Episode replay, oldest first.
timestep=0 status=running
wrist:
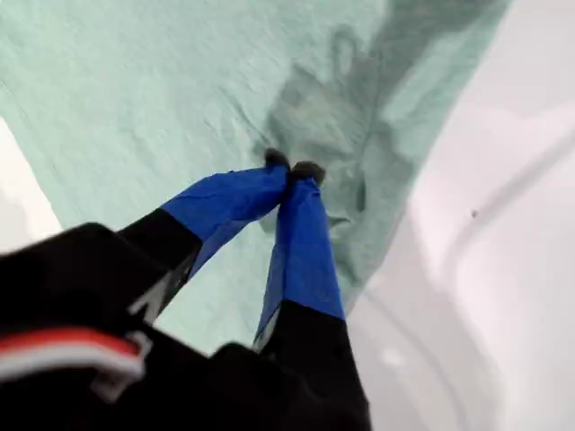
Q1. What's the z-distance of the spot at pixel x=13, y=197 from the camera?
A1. 42.2 centimeters

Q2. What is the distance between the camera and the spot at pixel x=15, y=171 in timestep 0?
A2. 41.1 centimeters

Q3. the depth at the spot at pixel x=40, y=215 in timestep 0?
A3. 41.1 centimeters

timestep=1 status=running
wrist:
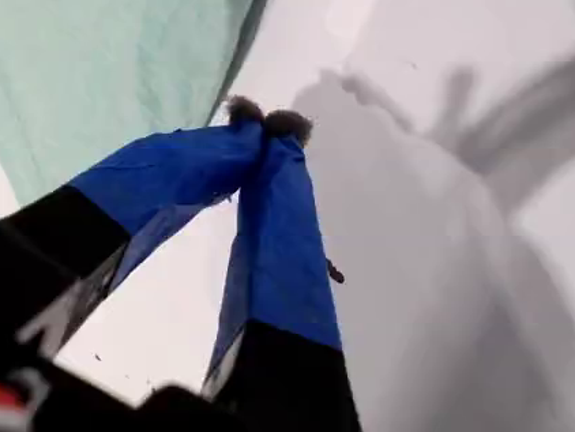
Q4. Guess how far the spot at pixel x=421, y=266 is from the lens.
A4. 22.2 centimeters

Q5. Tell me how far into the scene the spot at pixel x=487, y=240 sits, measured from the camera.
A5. 20.8 centimeters

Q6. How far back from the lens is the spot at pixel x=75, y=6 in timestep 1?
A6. 31.2 centimeters

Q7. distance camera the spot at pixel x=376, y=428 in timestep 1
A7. 23.9 centimeters

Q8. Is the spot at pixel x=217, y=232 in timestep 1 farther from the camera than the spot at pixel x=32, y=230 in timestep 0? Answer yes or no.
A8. no

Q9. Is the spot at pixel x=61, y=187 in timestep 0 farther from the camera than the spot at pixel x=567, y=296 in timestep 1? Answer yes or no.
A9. yes

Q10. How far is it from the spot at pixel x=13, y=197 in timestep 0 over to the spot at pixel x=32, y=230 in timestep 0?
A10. 3.5 centimeters

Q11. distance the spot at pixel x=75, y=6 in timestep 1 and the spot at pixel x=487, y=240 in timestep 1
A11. 22.0 centimeters

